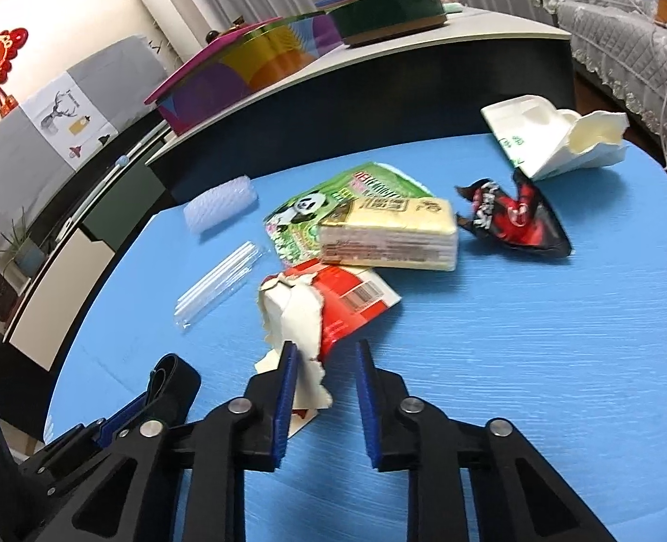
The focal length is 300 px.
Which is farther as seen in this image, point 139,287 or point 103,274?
point 103,274

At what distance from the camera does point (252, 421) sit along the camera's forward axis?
7.3cm

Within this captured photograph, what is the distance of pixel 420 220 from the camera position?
0.141 meters

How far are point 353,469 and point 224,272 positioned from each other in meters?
0.182

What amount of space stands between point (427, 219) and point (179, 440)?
0.138 metres

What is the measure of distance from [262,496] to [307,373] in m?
0.079

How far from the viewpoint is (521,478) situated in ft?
0.162

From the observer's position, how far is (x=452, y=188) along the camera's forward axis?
0.671 feet

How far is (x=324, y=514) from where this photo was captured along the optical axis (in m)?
0.102

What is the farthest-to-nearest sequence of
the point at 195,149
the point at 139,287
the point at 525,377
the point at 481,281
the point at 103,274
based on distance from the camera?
the point at 103,274 > the point at 195,149 > the point at 139,287 > the point at 481,281 > the point at 525,377

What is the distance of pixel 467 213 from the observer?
0.183 meters

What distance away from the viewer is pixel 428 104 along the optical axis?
0.754ft

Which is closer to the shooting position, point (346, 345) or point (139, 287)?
point (346, 345)

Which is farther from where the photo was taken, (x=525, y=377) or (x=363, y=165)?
(x=363, y=165)

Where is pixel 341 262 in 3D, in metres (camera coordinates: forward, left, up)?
(0.158, -0.004, 0.005)

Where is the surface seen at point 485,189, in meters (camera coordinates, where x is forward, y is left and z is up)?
(0.153, -0.090, 0.048)

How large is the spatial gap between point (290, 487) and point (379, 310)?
10.1 cm

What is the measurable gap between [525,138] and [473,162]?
0.174ft

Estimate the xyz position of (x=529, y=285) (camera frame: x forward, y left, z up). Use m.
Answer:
(0.134, -0.106, -0.007)

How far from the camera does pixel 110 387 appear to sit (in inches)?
8.77

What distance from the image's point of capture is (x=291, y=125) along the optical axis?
29.2cm

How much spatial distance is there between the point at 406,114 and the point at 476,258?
16.5 cm

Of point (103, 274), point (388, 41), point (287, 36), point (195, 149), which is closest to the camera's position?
point (388, 41)
